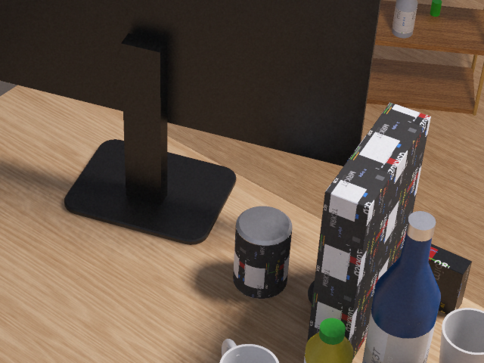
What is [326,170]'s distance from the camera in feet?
10.250

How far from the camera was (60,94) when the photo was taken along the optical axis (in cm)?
167.6

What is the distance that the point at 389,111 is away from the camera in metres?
1.440

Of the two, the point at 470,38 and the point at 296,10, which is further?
the point at 470,38

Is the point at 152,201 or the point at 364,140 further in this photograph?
the point at 152,201

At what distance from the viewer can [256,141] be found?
1612mm

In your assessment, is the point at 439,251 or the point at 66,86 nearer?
the point at 439,251

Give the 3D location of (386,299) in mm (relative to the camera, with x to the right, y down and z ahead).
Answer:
(163, 133, 1343)

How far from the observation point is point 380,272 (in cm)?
148.7

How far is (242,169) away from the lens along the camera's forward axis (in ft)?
10.220

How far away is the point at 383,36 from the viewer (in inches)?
126.53

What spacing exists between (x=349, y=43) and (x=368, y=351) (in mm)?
376

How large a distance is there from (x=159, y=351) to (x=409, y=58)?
2.159 m

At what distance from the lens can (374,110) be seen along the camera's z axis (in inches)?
130.87

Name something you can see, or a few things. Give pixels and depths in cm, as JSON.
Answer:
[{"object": "can", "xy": [262, 252], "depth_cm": 153.3}, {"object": "monitor", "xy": [194, 82], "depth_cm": 158.1}]

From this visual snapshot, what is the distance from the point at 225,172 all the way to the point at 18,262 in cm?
33.9

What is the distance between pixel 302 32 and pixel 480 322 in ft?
1.374

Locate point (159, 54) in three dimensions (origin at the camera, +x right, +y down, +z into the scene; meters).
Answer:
(-0.106, -0.165, 1.534)
